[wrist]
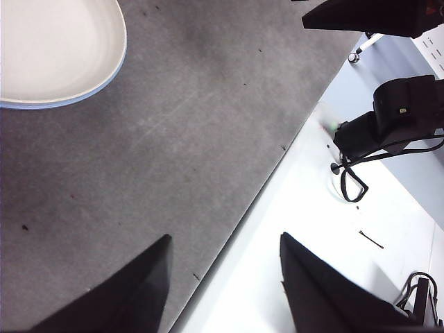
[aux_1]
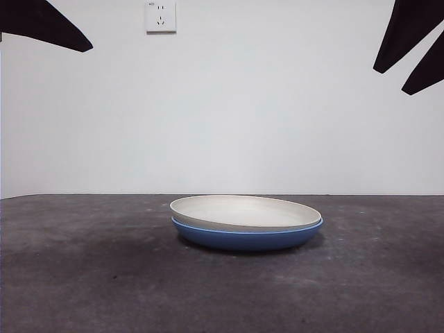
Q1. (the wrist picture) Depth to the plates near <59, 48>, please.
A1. 300 mm

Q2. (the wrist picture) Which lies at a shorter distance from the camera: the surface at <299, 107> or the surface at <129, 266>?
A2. the surface at <129, 266>

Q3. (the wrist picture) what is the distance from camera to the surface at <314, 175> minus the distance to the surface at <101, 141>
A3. 155 mm

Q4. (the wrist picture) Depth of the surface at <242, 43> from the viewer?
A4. 471 mm

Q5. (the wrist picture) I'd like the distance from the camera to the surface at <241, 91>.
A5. 438 mm

